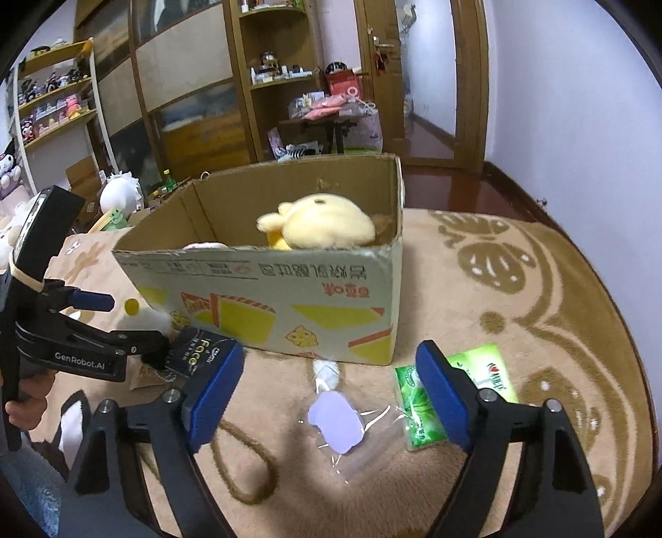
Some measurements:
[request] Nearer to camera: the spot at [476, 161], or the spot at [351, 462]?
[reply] spot at [351, 462]
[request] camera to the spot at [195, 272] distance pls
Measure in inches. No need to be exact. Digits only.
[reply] 6
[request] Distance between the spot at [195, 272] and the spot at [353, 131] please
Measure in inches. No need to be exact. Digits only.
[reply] 54
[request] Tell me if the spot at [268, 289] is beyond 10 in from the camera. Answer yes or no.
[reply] no
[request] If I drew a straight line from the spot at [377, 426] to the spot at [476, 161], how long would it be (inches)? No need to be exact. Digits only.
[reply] 83
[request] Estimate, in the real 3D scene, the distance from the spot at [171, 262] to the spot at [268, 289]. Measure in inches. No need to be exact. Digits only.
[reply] 3
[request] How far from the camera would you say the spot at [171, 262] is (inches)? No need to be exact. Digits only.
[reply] 6
